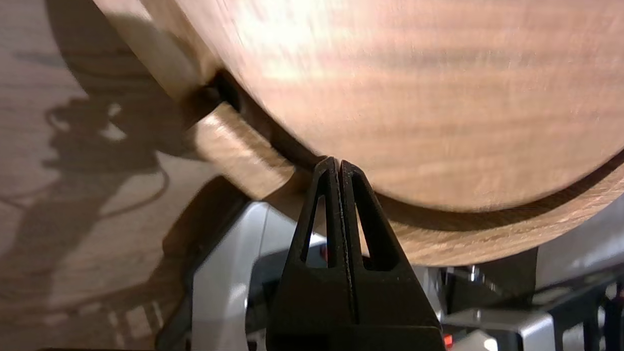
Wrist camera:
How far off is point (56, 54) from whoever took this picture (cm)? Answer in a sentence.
It's 53.0cm away.

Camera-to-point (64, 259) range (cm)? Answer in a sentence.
It's roughly 63.6cm from the lens.

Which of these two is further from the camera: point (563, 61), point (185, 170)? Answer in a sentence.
Point (185, 170) is deeper.

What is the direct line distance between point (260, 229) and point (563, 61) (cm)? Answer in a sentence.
The distance is about 41.0cm.

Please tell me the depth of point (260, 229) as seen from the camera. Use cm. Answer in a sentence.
I'd estimate 49.1cm.

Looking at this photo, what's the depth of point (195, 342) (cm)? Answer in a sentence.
It's 52.5cm away.

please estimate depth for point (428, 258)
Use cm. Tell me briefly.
Around 14.8cm.

